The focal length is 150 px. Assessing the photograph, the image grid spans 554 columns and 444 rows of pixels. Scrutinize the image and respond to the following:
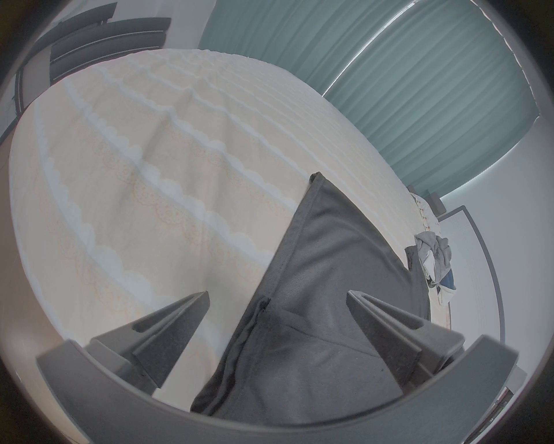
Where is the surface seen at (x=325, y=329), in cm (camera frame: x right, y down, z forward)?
(5.0, 10.8, 12.8)

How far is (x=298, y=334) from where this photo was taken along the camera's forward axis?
0.369 ft

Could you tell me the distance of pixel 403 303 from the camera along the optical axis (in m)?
0.234

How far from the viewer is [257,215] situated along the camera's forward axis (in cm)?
14.9

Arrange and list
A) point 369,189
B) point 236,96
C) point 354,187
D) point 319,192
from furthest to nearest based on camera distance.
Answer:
point 369,189, point 354,187, point 236,96, point 319,192

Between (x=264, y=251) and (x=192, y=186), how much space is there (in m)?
0.090

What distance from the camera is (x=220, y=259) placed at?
0.372ft

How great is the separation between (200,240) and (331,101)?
5.299 feet

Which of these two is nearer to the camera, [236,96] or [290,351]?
[290,351]

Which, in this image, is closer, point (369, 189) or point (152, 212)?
point (152, 212)

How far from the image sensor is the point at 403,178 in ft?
4.303

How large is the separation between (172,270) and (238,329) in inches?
2.55

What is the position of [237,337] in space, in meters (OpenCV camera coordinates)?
(-0.028, 0.084, 0.091)

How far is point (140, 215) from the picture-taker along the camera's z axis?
3.62 inches

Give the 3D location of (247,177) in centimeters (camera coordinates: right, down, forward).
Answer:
(-3.2, -5.0, 16.3)

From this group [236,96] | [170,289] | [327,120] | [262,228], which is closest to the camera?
[170,289]

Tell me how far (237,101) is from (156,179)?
8.92 inches

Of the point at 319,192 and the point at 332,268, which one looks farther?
the point at 319,192

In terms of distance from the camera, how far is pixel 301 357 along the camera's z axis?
0.104 meters

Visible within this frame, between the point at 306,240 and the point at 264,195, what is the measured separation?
0.069 meters

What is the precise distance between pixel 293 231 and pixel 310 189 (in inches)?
2.97

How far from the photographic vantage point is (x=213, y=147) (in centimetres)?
15.4

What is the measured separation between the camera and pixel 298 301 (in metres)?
0.128
